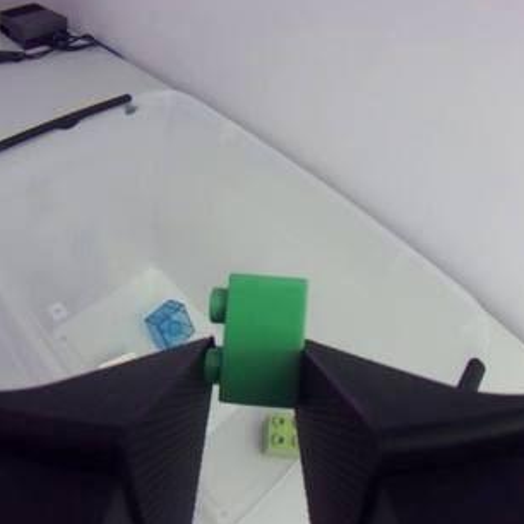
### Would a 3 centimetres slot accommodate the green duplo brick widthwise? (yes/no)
yes

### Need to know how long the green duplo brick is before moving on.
About 3 centimetres.

